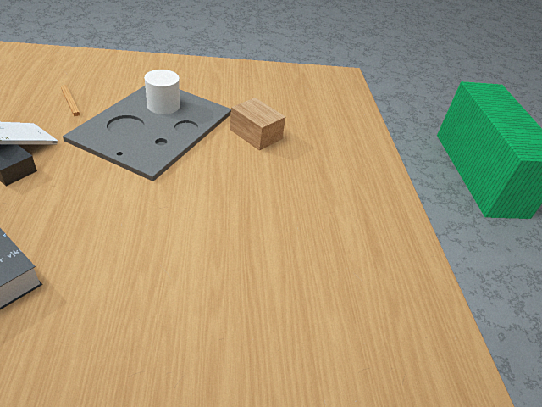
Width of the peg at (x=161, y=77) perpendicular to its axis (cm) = 5.1
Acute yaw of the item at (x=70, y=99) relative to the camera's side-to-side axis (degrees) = 60
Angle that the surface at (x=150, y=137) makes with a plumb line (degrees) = 89
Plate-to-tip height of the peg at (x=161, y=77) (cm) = 4.8
